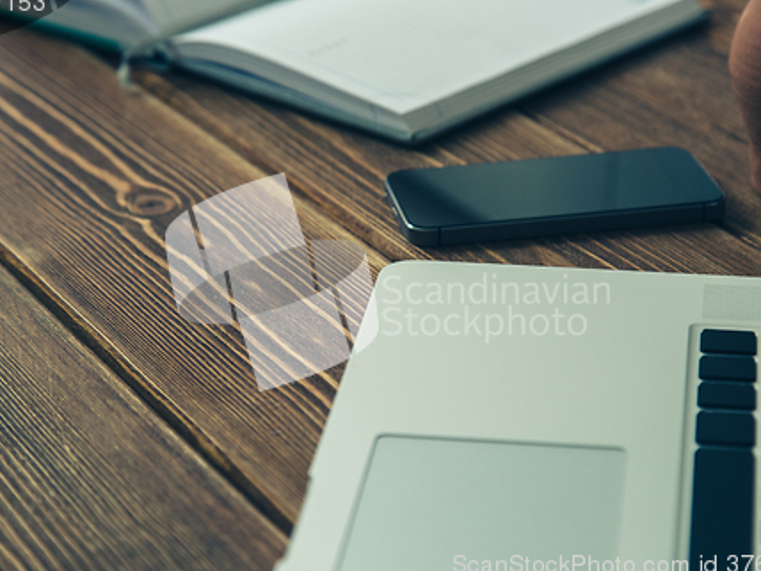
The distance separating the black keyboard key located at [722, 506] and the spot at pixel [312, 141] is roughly 24 cm.
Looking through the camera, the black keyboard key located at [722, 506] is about 33 cm away.
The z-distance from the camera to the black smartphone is 43 cm.
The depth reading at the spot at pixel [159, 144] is 50 cm.
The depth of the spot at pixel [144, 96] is 53 cm.
